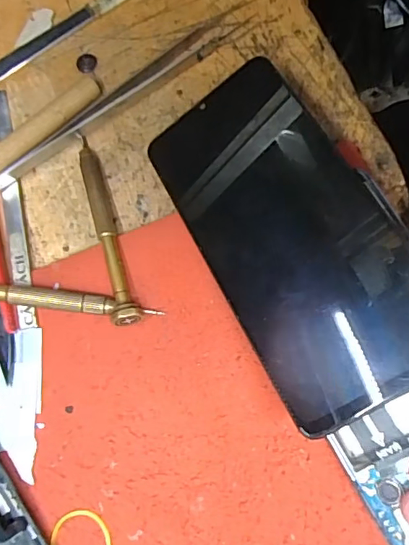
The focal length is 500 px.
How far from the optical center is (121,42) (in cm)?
26.8

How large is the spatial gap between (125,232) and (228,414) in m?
0.098

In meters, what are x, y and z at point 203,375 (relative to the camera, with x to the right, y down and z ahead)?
(-0.001, 0.046, 0.224)

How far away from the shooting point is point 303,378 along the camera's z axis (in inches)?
7.77

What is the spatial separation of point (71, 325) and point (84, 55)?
14.4 centimetres

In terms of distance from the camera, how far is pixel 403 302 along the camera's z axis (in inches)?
7.35

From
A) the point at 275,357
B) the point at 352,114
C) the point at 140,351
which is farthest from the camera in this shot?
the point at 352,114

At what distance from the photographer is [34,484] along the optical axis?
214 mm

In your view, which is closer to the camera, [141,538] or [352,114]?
[141,538]

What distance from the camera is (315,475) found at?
0.214 metres

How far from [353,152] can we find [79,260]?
142 mm

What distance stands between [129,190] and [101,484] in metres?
0.137

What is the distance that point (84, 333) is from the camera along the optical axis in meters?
0.230

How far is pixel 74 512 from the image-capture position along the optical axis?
0.213m

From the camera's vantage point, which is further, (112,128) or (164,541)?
(112,128)

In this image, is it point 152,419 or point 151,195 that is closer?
point 152,419

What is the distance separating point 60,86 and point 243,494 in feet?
0.720

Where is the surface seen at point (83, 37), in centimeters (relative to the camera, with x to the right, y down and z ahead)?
(-6.5, -12.6, 26.8)

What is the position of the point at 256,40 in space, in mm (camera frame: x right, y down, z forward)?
(27, -120, 264)

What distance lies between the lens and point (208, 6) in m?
0.270

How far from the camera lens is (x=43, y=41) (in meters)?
0.268

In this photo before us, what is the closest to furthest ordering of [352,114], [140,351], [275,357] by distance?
[275,357]
[140,351]
[352,114]

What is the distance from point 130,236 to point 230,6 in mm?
136
